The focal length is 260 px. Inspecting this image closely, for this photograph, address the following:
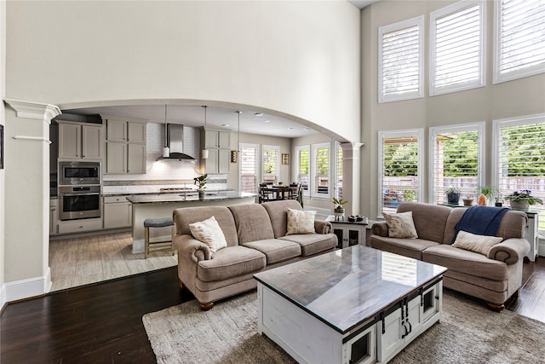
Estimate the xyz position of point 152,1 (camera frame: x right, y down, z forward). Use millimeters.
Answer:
(-1567, -2364, 3391)

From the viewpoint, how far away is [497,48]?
4430 millimetres

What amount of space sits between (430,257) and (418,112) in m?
3.43

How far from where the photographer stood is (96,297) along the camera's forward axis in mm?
2838

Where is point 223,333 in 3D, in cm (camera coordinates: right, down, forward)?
(-42, 129, 221)

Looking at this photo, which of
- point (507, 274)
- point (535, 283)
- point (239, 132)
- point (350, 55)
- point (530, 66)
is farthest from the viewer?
point (239, 132)

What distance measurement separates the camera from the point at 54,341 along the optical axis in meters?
2.10

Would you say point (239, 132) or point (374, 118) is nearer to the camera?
point (374, 118)

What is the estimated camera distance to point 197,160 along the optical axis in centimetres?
777

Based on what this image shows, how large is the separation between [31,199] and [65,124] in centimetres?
345

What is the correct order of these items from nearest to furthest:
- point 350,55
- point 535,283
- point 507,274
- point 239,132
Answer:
point 507,274
point 535,283
point 350,55
point 239,132

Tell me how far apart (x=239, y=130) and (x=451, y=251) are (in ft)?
21.0

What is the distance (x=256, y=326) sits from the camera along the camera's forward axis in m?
2.30

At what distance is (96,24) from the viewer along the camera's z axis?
3072 millimetres

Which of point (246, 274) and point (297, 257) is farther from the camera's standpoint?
point (297, 257)

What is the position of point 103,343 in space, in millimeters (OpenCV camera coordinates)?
(-1364, 1299, 2090)

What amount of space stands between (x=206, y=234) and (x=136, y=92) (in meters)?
2.01

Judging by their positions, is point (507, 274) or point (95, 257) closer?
point (507, 274)

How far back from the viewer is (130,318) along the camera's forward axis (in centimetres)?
245

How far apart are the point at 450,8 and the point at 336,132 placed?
3050mm

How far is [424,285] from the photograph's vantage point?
2162 mm

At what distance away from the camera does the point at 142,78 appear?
10.9ft

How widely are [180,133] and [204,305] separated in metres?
5.66
